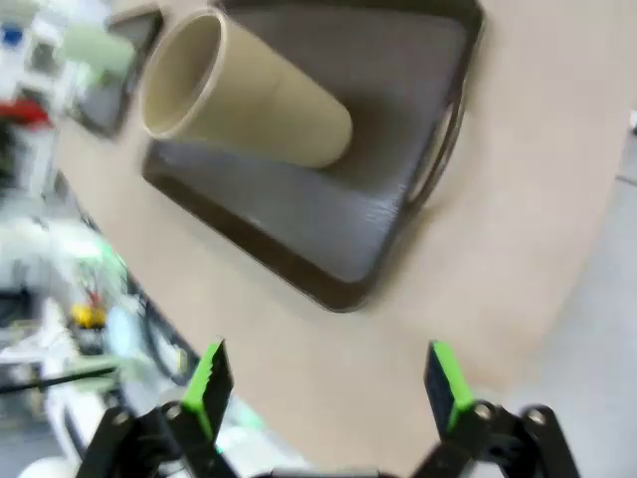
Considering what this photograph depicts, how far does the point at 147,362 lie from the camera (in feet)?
2.39

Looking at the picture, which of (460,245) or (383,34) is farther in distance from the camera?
(383,34)

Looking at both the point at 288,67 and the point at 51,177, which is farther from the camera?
the point at 51,177

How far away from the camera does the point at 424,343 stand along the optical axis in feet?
0.87

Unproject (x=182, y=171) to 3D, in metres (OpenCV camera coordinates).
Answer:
(-0.180, -0.097, 0.432)

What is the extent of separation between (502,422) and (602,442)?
1254mm

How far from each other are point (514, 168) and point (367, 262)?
0.14 metres

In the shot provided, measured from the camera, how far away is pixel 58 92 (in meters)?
2.85

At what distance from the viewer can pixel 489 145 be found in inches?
9.52

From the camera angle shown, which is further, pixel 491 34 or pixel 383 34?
pixel 383 34

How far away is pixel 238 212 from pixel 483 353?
272 millimetres

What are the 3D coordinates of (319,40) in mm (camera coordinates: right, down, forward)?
(-3, -211, 327)

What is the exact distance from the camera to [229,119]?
198mm

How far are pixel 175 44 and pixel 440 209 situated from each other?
0.23 meters

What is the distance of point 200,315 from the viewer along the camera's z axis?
1.339 feet

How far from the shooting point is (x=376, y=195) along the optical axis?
290 mm

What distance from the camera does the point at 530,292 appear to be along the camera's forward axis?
0.22 m

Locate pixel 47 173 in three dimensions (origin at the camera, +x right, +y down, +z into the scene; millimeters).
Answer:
(-3163, -844, 3228)

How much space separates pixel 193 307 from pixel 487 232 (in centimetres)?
33.6

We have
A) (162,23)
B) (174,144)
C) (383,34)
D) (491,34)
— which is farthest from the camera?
(162,23)

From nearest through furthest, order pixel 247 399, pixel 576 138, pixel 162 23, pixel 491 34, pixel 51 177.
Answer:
pixel 576 138 < pixel 491 34 < pixel 247 399 < pixel 162 23 < pixel 51 177

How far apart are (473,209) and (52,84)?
4238 millimetres

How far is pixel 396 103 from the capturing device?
0.28 metres
